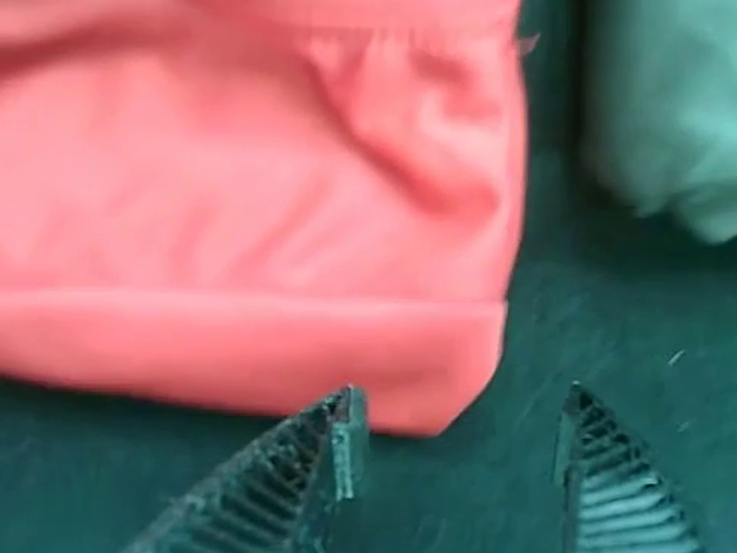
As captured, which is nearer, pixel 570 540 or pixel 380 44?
pixel 570 540

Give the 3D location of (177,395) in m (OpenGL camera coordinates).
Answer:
(-0.040, -0.025, -0.144)

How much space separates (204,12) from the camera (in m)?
0.140

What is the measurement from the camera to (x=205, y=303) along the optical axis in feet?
0.465

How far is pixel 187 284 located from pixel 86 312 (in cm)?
2.0

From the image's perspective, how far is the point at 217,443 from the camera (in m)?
0.149

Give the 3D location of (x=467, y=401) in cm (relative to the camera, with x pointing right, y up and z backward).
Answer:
(2.1, -2.7, -14.4)

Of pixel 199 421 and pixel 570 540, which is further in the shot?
pixel 199 421

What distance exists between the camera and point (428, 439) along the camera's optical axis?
151 mm

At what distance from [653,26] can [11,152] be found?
0.412 ft

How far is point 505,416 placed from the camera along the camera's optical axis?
152 mm

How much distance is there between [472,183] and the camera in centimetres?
14.1

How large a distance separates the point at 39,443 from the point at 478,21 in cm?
12.6

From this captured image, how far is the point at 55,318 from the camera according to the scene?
0.140 metres

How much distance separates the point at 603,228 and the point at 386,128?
0.053 meters

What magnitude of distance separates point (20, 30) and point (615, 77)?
11.5 cm

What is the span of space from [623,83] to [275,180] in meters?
0.072

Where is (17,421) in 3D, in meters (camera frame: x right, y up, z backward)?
(-0.073, -0.030, -0.148)

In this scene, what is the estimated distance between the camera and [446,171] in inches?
5.56

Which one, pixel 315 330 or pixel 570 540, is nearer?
pixel 570 540

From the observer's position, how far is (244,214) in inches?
5.68
